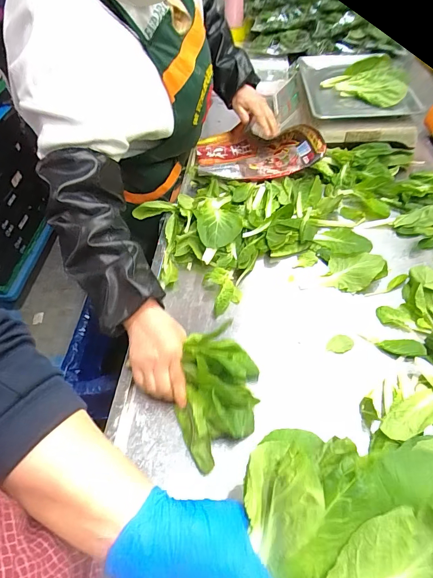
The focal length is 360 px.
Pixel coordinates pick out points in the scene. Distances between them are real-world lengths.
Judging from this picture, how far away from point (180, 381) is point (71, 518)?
9.63 inches

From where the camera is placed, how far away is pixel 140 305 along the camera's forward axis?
0.509 metres

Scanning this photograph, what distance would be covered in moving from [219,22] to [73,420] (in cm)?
89.1

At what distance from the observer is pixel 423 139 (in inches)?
36.83

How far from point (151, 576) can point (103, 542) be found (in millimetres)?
40

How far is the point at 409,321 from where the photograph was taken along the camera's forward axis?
596mm

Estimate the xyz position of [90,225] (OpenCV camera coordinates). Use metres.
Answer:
(-0.179, -0.091, 0.511)

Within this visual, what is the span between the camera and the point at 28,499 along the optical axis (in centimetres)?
25.7

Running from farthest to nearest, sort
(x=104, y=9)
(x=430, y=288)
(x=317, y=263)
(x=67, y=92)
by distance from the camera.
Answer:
(x=67, y=92)
(x=317, y=263)
(x=430, y=288)
(x=104, y=9)

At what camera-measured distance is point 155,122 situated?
70.6 centimetres

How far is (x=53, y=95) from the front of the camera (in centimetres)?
78.2

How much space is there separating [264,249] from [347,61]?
0.685m

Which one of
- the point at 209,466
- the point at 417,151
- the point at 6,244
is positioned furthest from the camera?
the point at 6,244

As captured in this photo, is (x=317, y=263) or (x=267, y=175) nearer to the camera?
(x=317, y=263)

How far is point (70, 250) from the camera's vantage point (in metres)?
0.525

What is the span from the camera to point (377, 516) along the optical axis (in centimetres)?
25.6

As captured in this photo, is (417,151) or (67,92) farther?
(417,151)

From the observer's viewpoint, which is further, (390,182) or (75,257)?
(390,182)

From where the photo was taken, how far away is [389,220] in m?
0.739

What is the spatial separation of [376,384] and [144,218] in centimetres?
53.2

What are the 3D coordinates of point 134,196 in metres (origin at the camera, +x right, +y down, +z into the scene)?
(-0.176, -0.197, 0.766)

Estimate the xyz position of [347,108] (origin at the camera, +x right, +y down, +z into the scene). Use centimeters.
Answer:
(31.7, -43.9, 87.4)

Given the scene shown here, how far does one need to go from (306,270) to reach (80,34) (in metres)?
0.571
